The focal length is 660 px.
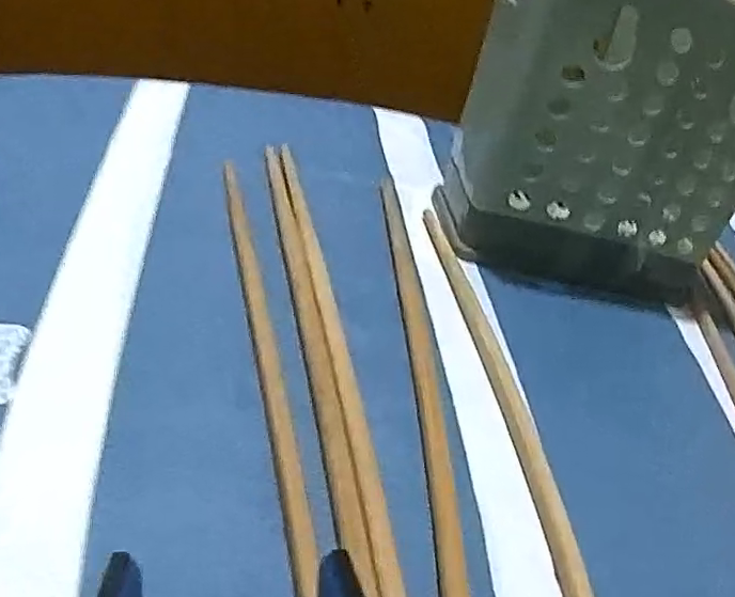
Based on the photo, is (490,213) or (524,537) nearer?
(524,537)

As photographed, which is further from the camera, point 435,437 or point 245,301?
point 245,301

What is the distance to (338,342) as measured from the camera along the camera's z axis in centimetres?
20.6

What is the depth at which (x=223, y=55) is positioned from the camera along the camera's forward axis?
4.367 ft

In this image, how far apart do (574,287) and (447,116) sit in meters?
1.283

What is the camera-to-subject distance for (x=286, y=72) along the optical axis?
1378 millimetres

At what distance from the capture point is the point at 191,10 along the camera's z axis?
125.5cm

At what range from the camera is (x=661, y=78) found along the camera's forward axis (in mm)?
224

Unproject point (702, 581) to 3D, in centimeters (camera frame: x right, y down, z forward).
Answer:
(11.2, 8.2, 17.7)

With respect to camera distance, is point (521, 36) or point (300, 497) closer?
point (300, 497)

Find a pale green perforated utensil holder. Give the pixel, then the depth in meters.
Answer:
(630, 123), 0.237 meters

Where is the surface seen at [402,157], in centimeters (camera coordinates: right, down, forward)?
(1.9, -7.3, 33.4)

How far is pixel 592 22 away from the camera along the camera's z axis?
0.683 feet

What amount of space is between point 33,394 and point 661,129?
0.245m

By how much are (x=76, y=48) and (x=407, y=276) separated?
51.61 inches

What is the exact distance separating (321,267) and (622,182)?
13.1 cm

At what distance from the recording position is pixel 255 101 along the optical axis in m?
0.348

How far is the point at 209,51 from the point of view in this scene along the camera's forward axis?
1.324 metres
